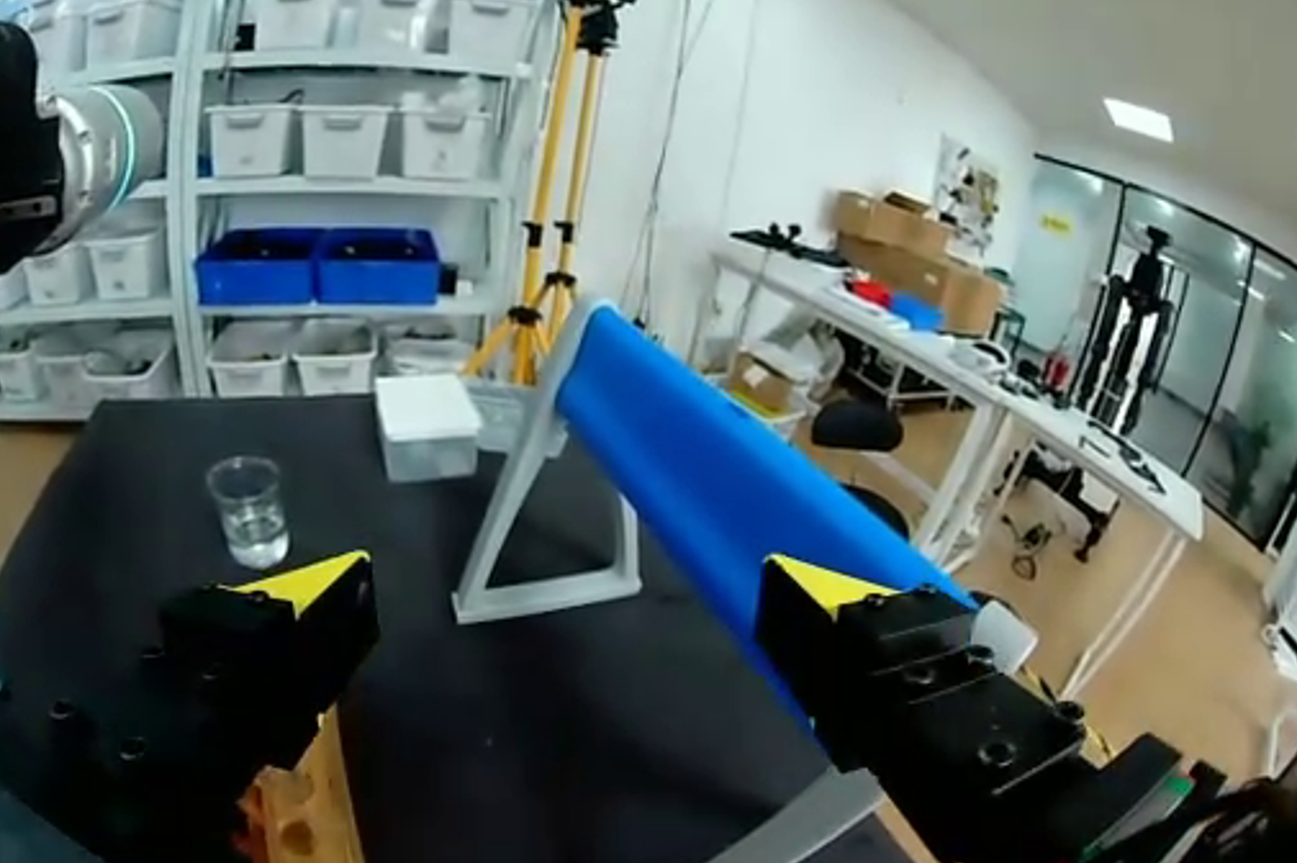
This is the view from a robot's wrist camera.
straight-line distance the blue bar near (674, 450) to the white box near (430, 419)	39 cm
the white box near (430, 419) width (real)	11 cm
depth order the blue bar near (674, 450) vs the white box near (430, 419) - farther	the white box
